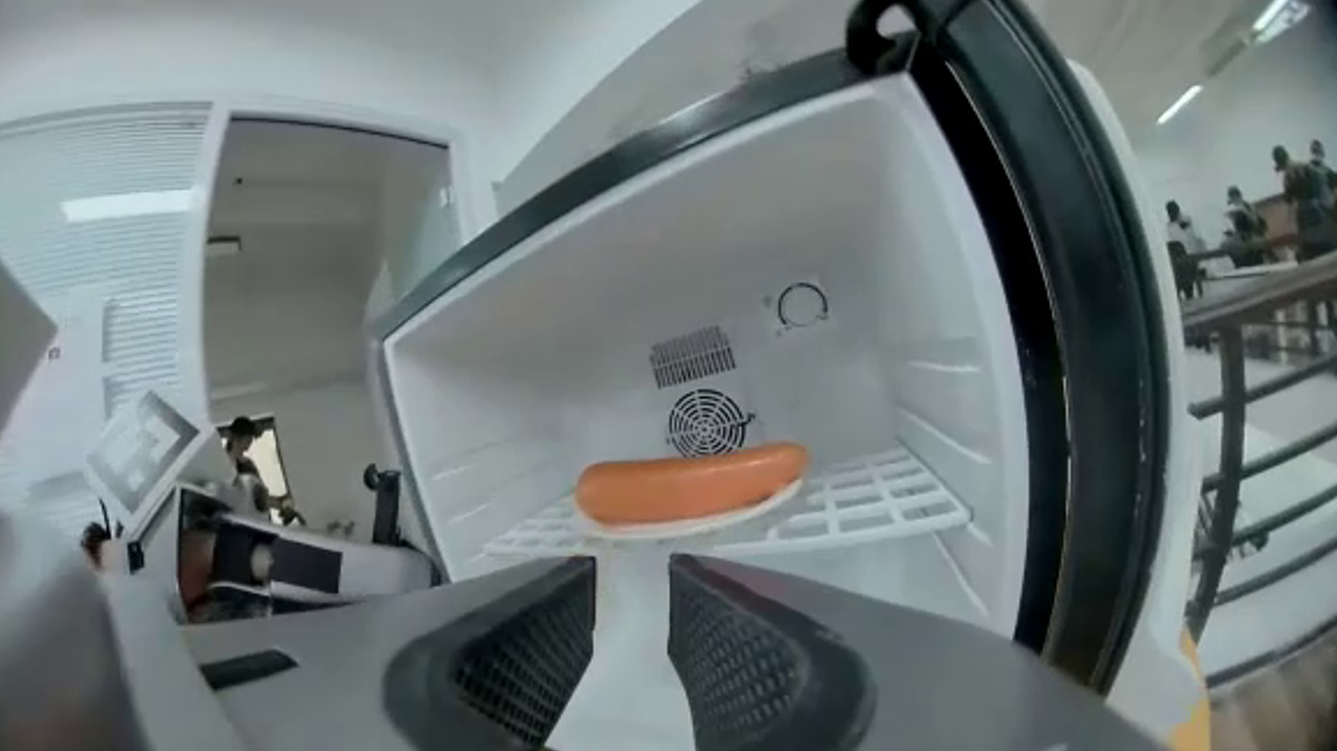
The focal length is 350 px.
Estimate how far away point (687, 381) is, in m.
0.367
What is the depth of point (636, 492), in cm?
23.2
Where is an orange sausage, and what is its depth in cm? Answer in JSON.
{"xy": [687, 483], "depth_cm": 22.2}
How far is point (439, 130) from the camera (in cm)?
118.8
